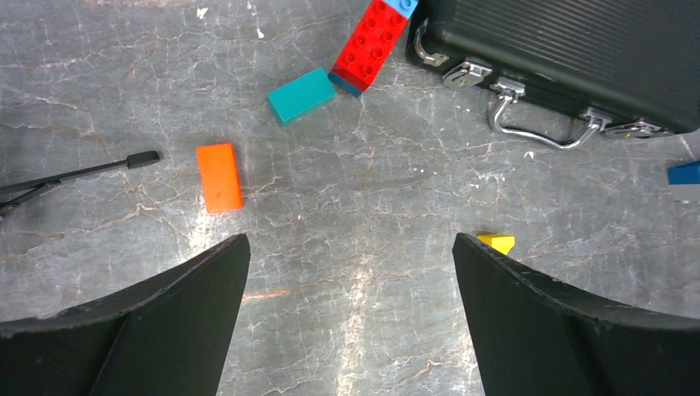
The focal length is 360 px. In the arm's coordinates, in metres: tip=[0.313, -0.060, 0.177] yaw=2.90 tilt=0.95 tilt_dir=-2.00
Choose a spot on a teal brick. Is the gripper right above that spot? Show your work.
Teal brick: at (307, 92)
Spot straight below the gripper: (305, 229)
Error right in the image ≈ -0.002 m
Error up in the image ≈ 0.110 m
Image right, in the arm's axes = (cos(yaw), sin(yaw)) = (cos(2.90), sin(2.90)) = (-0.971, 0.239)
Image up, in the arm's axes = (-sin(yaw), cos(yaw)) = (-0.239, -0.971)
Move = error right × image right + error up × image up = -0.002 × (-0.971, 0.239) + 0.110 × (-0.239, -0.971) = (-0.024, -0.107) m
New position = tip + move = (0.313, -0.060) + (-0.024, -0.107) = (0.289, -0.167) m
Distance to move = √((-0.024)² + (-0.107)²) = 0.110 m
Lined up (within 0.02 m)? 0.110 ≥ 0.02, so no
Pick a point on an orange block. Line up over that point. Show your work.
Orange block: at (217, 171)
Spot straight below the gripper: (305, 229)
Error right in the image ≈ -0.070 m
Error up in the image ≈ 0.045 m
Image right, in the arm's axes = (cos(yaw), sin(yaw)) = (cos(2.90), sin(2.90)) = (-0.971, 0.239)
Image up, in the arm's axes = (-sin(yaw), cos(yaw)) = (-0.239, -0.971)
Move = error right × image right + error up × image up = -0.070 × (-0.971, 0.239) + 0.045 × (-0.239, -0.971) = (0.057, -0.060) m
New position = tip + move = (0.313, -0.060) + (0.057, -0.060) = (0.370, -0.120) m
Distance to move = √(0.057² + (-0.060)²) = 0.083 m
Lined up before the move (within 0.02 m)? 0.083 ≥ 0.02, so no
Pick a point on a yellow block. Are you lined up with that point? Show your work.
Yellow block: at (506, 241)
Spot straight below the gripper: (305, 229)
Error right in the image ≈ 0.185 m
Error up in the image ≈ -0.013 m
Image right, in the arm's axes = (cos(yaw), sin(yaw)) = (cos(2.90), sin(2.90)) = (-0.971, 0.239)
Image up, in the arm's axes = (-sin(yaw), cos(yaw)) = (-0.239, -0.971)
Move = error right × image right + error up × image up = 0.185 × (-0.971, 0.239) + (-0.013) × (-0.239, -0.971) = (-0.177, 0.057) m
New position = tip + move = (0.313, -0.060) + (-0.177, 0.057) = (0.136, -0.003) m
Distance to move = √((-0.177)² + 0.057²) = 0.186 m
Lined up (within 0.02 m)? 0.186 ≥ 0.02, so no
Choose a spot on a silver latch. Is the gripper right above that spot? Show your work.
Silver latch: at (467, 74)
Spot straight below the gripper: (305, 229)
Error right in the image ≈ 0.130 m
Error up in the image ≈ 0.130 m
Image right, in the arm's axes = (cos(yaw), sin(yaw)) = (cos(2.90), sin(2.90)) = (-0.971, 0.239)
Image up, in the arm's axes = (-sin(yaw), cos(yaw)) = (-0.239, -0.971)
Move = error right × image right + error up × image up = 0.130 × (-0.971, 0.239) + 0.130 × (-0.239, -0.971) = (-0.157, -0.095) m
New position = tip + move = (0.313, -0.060) + (-0.157, -0.095) = (0.156, -0.155) m
Distance to move = √((-0.157)² + (-0.095)²) = 0.184 m
Lined up (within 0.02 m)? 0.184 ≥ 0.02, so no
